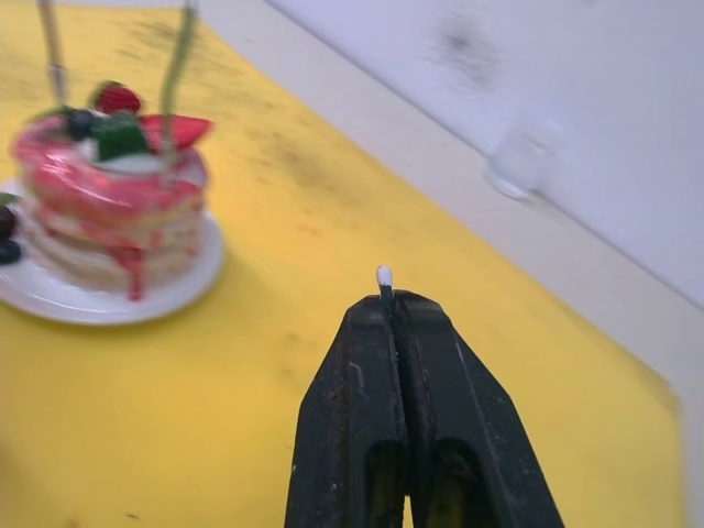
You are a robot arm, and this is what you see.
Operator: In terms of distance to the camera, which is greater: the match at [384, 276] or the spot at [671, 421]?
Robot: spot at [671, 421]
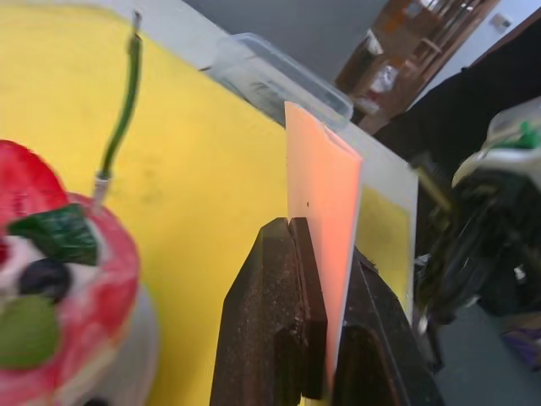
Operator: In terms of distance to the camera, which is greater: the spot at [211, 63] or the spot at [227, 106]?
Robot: spot at [211, 63]
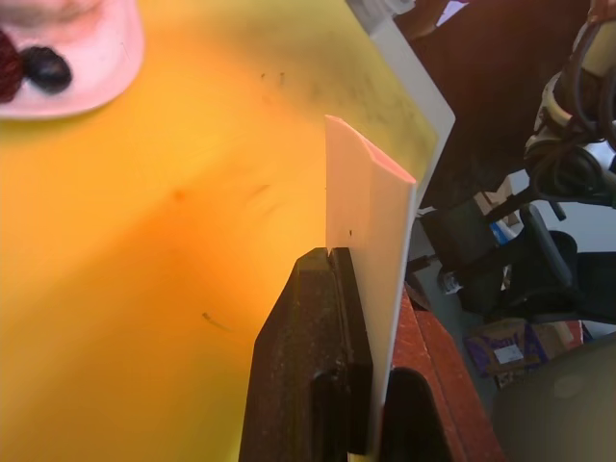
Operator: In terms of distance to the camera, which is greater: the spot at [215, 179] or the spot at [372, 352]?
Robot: spot at [215, 179]
